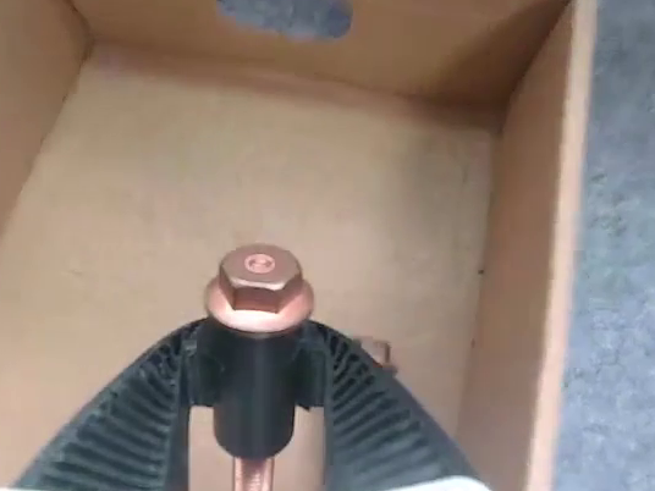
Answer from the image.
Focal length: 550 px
Tell me how far into the scene the spot at pixel (260, 165) sits, measured from the camera. (Unit: centimeters)
about 21.3 centimeters
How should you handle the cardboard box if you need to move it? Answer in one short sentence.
Lift it gently and keep it level so nothing inside slides around.
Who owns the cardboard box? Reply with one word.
Unknown
The spot at pixel (131, 313) and the copper bolt near (259, 287): distance? (Unit: centimeters)
about 11.4 centimeters
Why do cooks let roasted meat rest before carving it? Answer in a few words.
To keep it juicy
Depth reading at the copper bolt near (259, 287)? (Unit: centimeters)
about 10.3 centimeters
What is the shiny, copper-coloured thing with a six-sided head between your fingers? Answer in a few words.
A hex flange bolt
How far into the scene is the dark sleeve near (249, 402), counting from the camera? (Unit: centimeters)
about 11.3 centimeters
